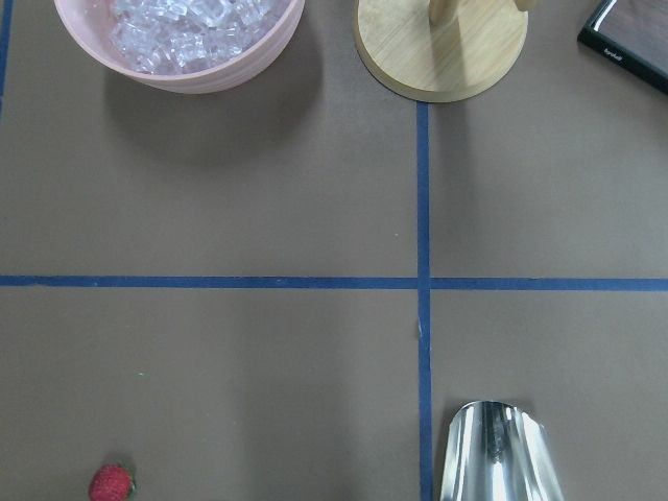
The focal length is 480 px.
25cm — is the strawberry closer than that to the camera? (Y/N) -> N.
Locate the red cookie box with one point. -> Not in view.
